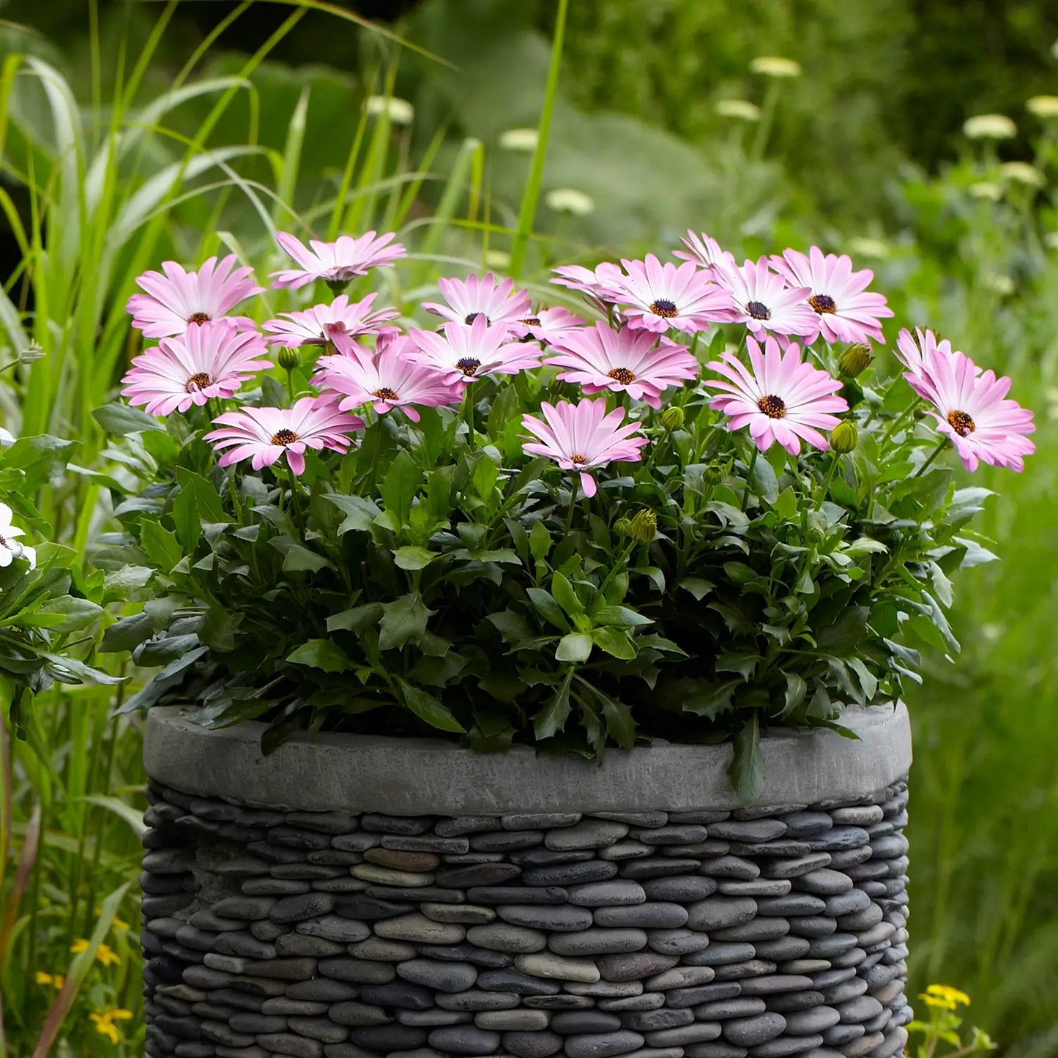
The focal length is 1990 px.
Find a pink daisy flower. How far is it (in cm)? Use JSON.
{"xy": [282, 433], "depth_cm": 91.2}
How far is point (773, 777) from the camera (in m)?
0.937
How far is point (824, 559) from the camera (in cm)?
91.8
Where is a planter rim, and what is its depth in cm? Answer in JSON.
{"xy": [514, 772], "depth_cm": 91.6}
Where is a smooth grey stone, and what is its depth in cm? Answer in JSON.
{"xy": [516, 894], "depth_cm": 91.2}
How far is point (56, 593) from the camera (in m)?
0.897
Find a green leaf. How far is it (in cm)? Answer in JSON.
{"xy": [747, 762], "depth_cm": 92.6}
